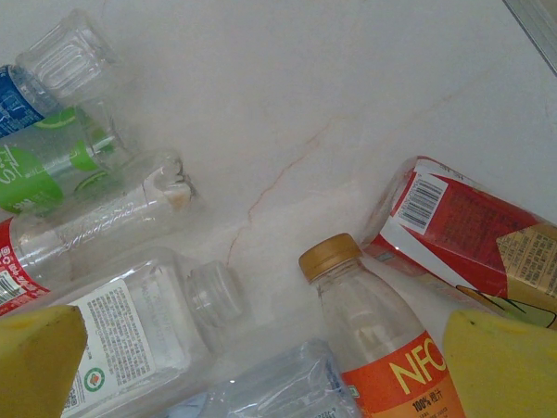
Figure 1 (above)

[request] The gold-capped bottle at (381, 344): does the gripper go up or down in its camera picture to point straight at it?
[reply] down
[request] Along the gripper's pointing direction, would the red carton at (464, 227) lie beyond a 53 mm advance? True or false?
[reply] true
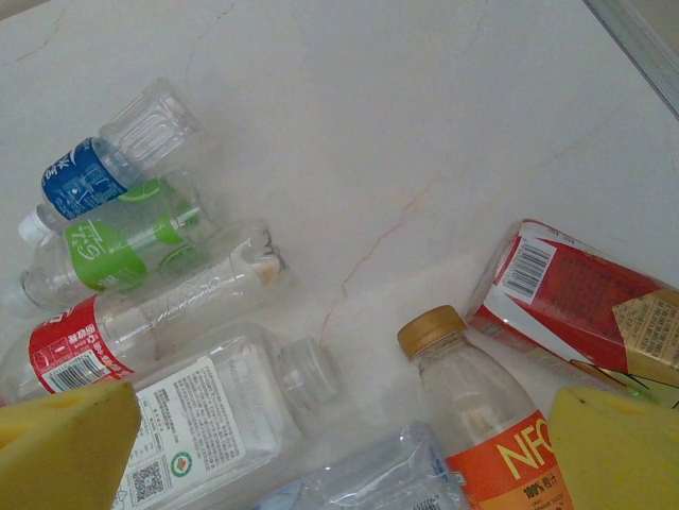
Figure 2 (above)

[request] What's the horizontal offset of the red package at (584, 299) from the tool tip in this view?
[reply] right 124 mm
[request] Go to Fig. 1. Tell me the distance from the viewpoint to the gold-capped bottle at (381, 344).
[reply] 205 mm
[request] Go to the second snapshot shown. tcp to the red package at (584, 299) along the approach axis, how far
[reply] 112 mm
